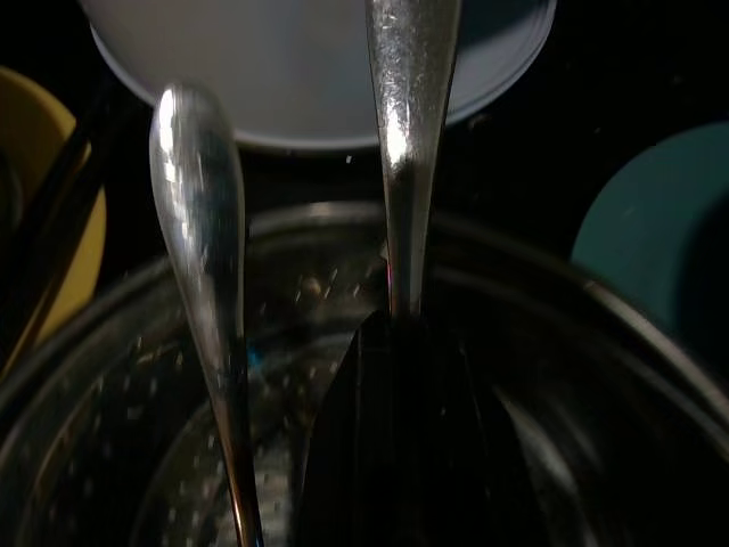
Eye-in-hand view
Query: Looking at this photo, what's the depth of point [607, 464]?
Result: approximately 14.7 cm
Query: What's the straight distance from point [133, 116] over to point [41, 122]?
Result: approximately 3.9 cm
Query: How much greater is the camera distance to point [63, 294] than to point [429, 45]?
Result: approximately 8.9 cm
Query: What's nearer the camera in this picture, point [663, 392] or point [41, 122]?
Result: point [663, 392]
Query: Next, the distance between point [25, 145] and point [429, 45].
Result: approximately 20.5 cm
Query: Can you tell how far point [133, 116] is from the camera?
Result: approximately 21.2 cm
